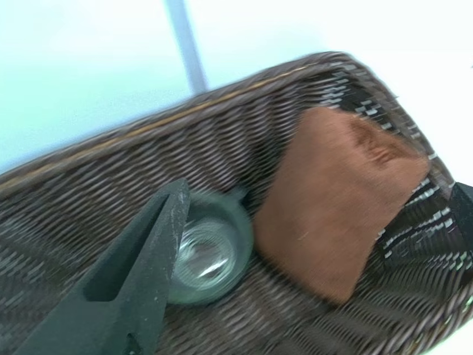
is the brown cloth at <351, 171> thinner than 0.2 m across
Yes

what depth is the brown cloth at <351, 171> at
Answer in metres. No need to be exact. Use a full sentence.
The depth of the brown cloth at <351, 171> is 0.23 m.

